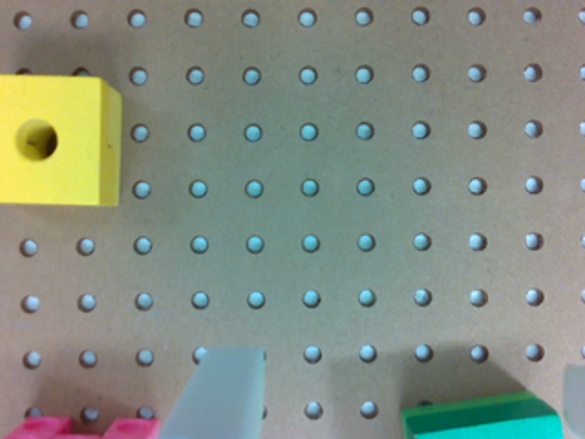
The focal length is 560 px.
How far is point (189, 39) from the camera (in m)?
0.253
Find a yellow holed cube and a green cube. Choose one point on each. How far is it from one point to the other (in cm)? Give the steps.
Yellow holed cube: at (59, 139), depth: about 22.4 cm
Green cube: at (479, 417), depth: about 23.6 cm
Difference in the image plane: about 20.5 cm
Depth difference = 23.6 - 22.4 = 1.2 cm
Straight-line distance = sqrt(difference in the image plane^2 + depth difference^2) = sqrt(20.5^2 + 1.2^2) = 20.5 cm
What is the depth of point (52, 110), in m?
0.223
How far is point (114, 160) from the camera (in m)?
0.244
